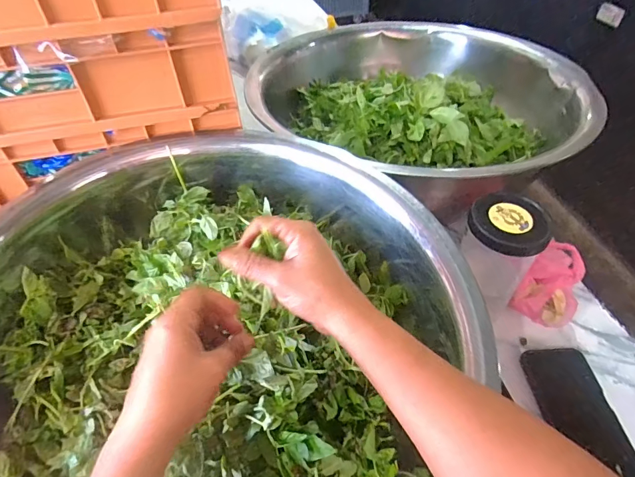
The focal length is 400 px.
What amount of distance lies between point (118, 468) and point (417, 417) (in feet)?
0.658

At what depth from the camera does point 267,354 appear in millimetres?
401

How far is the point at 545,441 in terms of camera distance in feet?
0.878

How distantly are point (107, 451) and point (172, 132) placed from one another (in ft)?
1.363

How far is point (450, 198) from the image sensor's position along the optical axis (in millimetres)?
691

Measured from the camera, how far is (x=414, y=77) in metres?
0.928

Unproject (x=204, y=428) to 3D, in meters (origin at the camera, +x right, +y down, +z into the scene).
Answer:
(-0.100, 0.167, 0.354)

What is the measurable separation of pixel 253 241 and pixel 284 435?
0.180 meters

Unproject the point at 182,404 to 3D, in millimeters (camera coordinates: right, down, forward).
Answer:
(-94, 115, 279)

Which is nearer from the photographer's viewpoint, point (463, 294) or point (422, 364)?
point (422, 364)

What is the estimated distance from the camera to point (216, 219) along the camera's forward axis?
1.650 feet

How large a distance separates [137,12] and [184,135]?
163 mm

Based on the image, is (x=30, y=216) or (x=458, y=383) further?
(x=30, y=216)

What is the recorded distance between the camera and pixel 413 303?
1.619 ft

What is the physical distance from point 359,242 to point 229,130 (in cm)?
24.2

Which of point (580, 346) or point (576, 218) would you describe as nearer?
point (580, 346)

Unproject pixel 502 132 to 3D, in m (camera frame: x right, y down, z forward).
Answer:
(0.336, -0.191, 0.731)

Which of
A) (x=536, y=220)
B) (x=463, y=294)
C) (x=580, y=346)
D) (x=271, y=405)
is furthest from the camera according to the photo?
(x=580, y=346)

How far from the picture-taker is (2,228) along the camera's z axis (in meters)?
0.474

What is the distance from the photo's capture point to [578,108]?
27.24 inches

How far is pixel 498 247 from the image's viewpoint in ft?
1.506

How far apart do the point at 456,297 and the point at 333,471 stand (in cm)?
21.3

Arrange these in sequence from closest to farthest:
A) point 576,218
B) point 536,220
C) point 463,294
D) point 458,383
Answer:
point 458,383
point 463,294
point 536,220
point 576,218
